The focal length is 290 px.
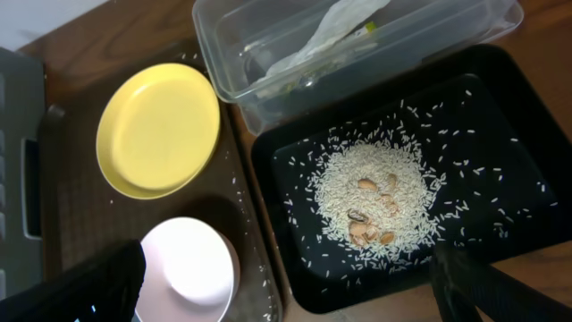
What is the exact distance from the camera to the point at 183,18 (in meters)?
0.434

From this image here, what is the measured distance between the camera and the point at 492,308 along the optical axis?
0.224ft

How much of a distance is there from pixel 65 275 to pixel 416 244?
0.947 feet

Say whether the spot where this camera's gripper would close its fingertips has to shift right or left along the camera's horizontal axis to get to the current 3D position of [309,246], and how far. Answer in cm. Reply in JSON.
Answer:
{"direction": "right", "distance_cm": 2.9}

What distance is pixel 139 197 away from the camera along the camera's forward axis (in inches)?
14.23

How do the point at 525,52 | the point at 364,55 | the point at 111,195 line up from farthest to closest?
the point at 111,195 → the point at 525,52 → the point at 364,55

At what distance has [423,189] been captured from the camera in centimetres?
29.4

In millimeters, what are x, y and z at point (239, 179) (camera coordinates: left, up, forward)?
(53, -24, 349)

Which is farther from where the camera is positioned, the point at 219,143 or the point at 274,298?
the point at 219,143

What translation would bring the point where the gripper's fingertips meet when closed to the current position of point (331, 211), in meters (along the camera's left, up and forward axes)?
(-0.052, -0.021, 0.218)

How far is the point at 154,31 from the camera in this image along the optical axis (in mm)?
443

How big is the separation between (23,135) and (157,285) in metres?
0.308

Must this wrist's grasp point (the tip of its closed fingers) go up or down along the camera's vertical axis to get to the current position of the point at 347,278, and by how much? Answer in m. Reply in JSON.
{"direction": "down", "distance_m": 0.086}

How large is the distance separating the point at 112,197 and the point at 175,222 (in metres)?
0.125

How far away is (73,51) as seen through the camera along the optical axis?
1.575ft

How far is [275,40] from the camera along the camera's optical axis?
375mm

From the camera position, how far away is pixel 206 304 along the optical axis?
32.2 cm

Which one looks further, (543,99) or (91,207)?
(91,207)

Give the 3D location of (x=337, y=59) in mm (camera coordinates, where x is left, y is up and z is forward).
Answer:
(-49, 91, 263)

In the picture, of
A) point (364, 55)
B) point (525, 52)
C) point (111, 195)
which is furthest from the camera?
point (111, 195)

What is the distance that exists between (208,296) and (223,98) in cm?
21.9

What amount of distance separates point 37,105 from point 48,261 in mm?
245

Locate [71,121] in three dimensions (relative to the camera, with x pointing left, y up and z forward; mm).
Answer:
(324, 59, 438)

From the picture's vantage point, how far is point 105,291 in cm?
7.7

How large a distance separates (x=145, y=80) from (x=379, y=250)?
0.372 meters

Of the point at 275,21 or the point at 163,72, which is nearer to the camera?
the point at 275,21

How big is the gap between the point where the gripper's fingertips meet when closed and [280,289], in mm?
239
